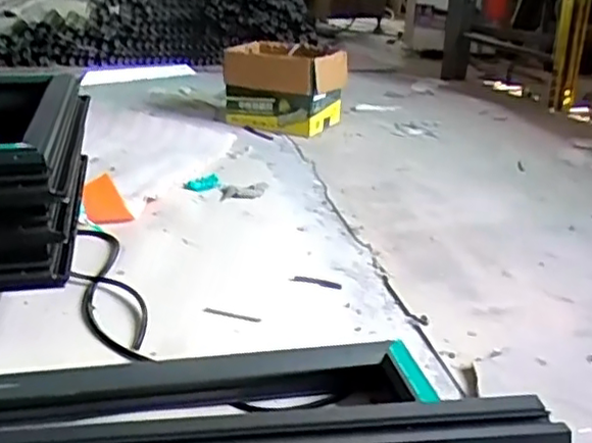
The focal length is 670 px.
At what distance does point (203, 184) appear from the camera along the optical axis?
65.19 inches

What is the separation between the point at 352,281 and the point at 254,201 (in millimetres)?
410

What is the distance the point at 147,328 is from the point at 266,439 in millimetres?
398

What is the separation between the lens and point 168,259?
1246mm

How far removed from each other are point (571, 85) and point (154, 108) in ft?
5.229

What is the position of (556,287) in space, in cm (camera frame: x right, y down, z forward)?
(47.4, 12.0, 122.9)

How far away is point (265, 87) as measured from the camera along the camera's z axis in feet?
7.070

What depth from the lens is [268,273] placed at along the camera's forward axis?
1.206 meters

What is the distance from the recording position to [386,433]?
0.708 meters

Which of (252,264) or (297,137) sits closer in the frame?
(252,264)

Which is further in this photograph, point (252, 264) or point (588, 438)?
point (252, 264)

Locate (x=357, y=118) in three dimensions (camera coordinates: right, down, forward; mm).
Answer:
(213, -354, 2325)

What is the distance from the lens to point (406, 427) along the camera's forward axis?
0.712 m

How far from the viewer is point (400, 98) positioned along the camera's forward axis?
2742 millimetres

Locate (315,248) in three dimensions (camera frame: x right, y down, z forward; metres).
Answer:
(0.040, 0.055, 1.360)

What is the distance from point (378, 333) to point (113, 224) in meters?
0.626

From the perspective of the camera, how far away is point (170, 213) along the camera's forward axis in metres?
1.453

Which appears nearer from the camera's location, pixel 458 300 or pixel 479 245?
pixel 458 300

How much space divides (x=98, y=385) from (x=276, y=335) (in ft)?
1.060

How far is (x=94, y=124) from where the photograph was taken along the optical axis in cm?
200.4

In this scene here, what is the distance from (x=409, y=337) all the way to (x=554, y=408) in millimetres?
242

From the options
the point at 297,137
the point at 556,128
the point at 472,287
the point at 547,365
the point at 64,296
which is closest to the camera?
the point at 547,365

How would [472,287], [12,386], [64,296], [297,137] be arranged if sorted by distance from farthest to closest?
[297,137]
[472,287]
[64,296]
[12,386]
